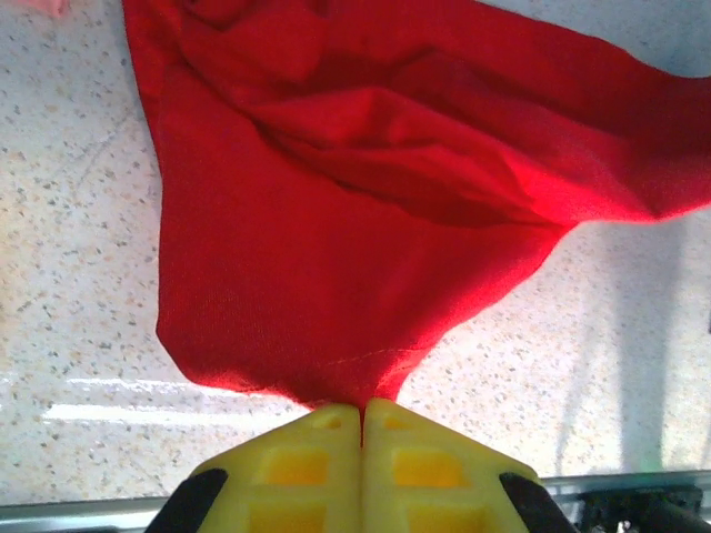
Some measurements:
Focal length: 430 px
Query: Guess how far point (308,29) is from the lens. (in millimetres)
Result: 253 millimetres
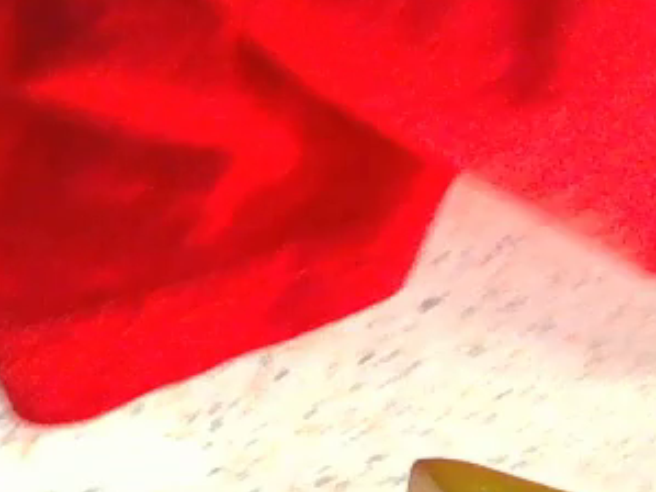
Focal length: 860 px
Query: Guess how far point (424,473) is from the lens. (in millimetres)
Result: 91 millimetres
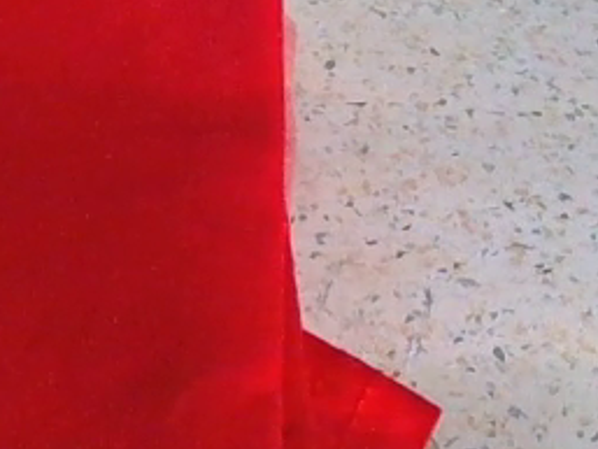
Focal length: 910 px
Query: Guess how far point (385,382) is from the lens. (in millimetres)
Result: 187 millimetres
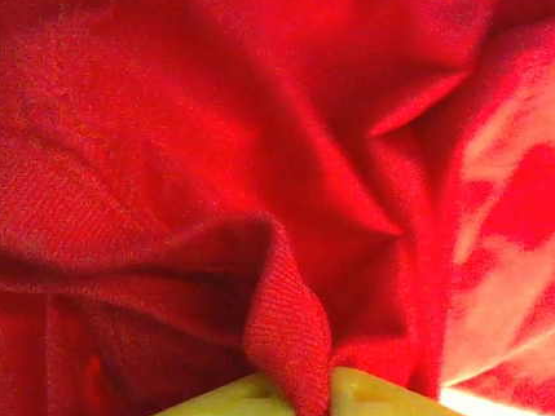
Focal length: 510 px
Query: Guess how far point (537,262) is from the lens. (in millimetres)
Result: 211 millimetres
